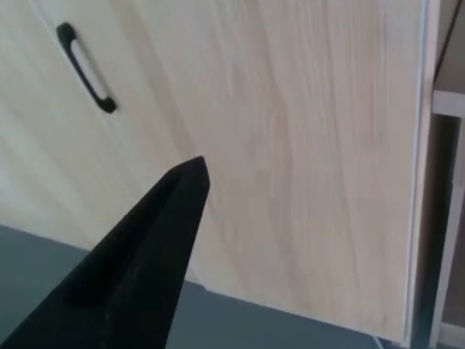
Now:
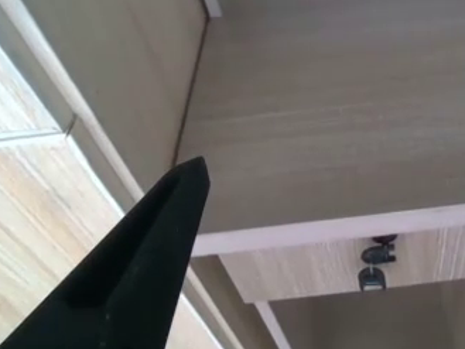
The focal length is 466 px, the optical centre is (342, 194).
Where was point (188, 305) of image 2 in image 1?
[413, 162]
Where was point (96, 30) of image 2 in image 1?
out of view
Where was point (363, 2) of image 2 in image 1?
out of view
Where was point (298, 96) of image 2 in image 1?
out of view
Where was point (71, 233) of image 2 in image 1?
[370, 67]
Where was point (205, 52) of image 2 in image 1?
out of view
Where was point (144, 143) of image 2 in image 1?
[446, 11]
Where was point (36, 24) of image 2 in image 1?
out of view
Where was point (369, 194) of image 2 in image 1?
out of view
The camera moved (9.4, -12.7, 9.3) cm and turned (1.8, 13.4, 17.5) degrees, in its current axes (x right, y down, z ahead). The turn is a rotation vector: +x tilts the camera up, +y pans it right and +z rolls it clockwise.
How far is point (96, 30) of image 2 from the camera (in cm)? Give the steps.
Same point in image 1: out of view, so can't triangulate
Estimated depth ≈ 30.0 cm
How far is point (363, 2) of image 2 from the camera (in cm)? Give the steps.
Same point in image 1: out of view, so can't triangulate
Estimated depth ≈ 55.3 cm
